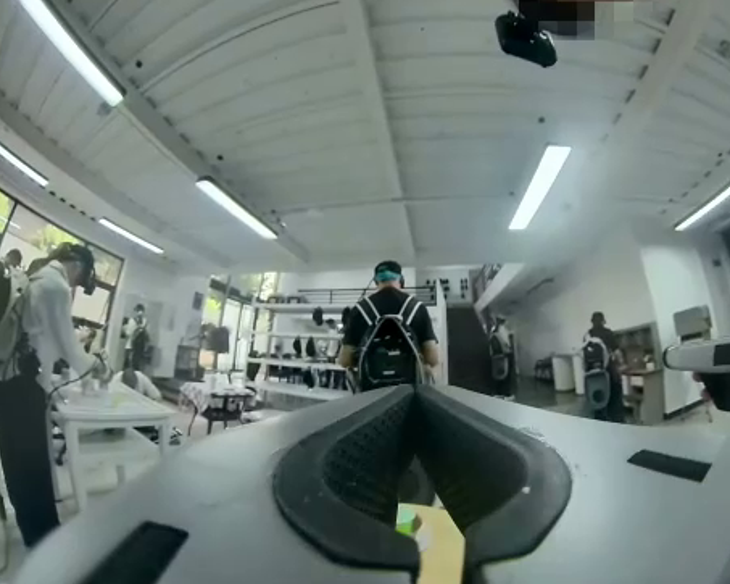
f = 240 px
### Guess how far the point at (530, 202) is from the lens. No need to be exact. Don't use digits.
One hundred seventy-eight centimetres.

### I want to know how far the point at (576, 213) is from the camera. No need to be exact. Don't use digits.
Two hundred forty-one centimetres.

### Does the point at (345, 178) lie beyond 500 centimetres of the camera?
No.

### Measure the straight-line distance from the point at (618, 205) to the point at (530, 202). No need to be exact. Don't use digits.
One hundred eighty-four centimetres.

